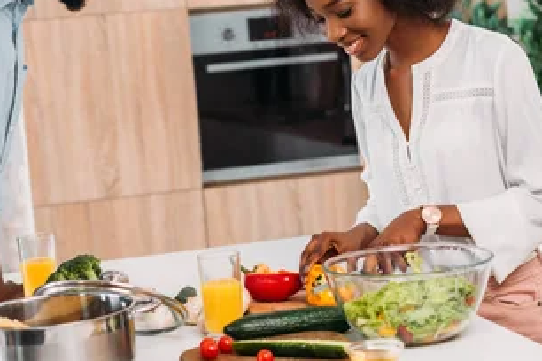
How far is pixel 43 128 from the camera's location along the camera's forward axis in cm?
458

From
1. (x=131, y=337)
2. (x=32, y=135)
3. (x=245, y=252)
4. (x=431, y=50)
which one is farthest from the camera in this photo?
(x=32, y=135)

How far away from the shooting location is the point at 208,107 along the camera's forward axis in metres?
4.75

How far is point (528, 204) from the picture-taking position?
2324mm

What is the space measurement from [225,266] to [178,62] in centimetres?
250

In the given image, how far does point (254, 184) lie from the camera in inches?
188

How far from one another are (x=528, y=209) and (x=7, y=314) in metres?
0.93

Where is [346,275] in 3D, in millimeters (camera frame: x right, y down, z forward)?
(118, 148, 2027)

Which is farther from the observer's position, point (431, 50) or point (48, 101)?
point (48, 101)

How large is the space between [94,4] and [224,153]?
73cm

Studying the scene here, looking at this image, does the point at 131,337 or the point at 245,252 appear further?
the point at 245,252

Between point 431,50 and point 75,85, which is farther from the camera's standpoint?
point 75,85

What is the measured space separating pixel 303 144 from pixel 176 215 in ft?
1.82

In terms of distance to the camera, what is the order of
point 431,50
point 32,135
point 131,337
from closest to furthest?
point 131,337 < point 431,50 < point 32,135

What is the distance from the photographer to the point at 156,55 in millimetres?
4645

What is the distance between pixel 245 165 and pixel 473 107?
2.47 m

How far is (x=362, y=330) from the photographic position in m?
2.03

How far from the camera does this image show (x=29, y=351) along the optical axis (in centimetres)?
189

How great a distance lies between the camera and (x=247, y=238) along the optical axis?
4.80 m

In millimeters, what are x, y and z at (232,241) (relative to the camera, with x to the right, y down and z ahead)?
(-140, 224, 4775)

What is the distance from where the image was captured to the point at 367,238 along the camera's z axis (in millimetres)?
2486

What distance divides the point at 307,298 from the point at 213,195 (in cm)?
239

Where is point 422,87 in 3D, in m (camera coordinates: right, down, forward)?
(0.29, -0.18, 2.45)
